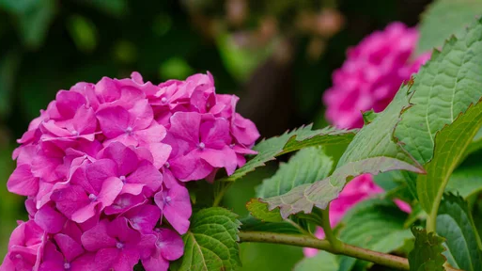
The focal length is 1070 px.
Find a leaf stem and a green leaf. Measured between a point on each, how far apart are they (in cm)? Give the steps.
Leaf stem: at (329, 229), depth ≈ 63.6 cm
Green leaf: at (354, 162), depth ≈ 57.2 cm
Gap in the image plane ≈ 3.9 cm
Depth gap = 63.6 − 57.2 = 6.4 cm
Total distance = √(gap in the image plane² + depth gap²) = √(3.9² + 6.4²) = 7.5 cm
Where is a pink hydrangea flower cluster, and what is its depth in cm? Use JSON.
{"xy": [112, 192], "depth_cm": 58.3}
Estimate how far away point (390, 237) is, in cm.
74.9
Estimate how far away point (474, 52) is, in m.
0.680
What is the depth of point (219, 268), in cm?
59.6
